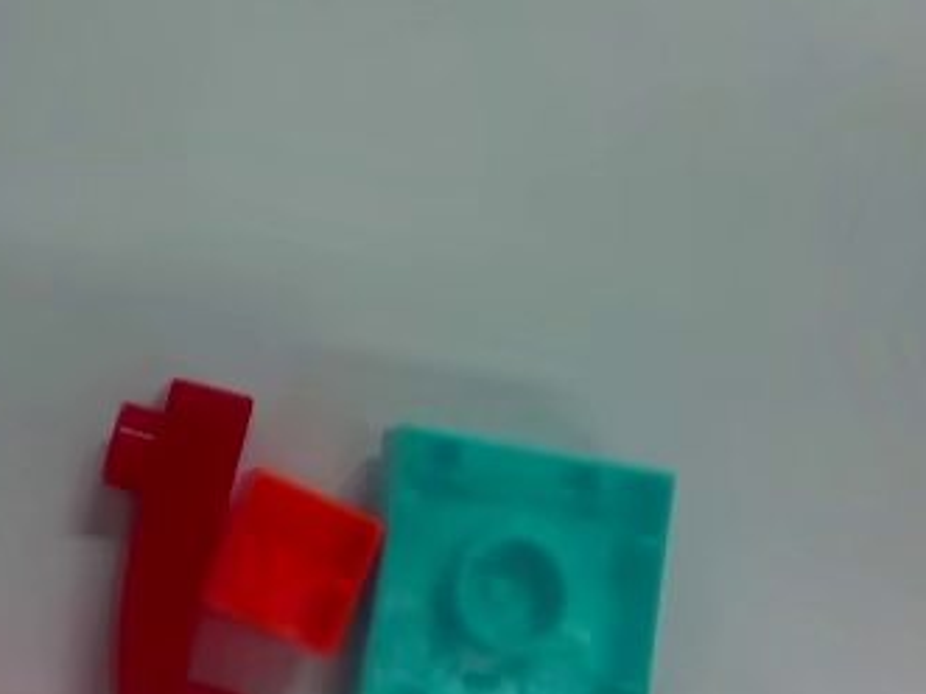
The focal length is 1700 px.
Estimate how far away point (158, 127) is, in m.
0.202
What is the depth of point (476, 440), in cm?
19.0
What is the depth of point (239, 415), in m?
0.184
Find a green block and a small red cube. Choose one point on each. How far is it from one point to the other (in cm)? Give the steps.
Green block: at (521, 558), depth ≈ 19.0 cm
Small red cube: at (297, 552), depth ≈ 18.5 cm
Gap in the image plane ≈ 2.5 cm
Depth gap = 19.0 - 18.5 = 0.5 cm
Distance = √(gap in the image plane² + depth gap²) = √(2.5² + 0.5²) = 2.5 cm
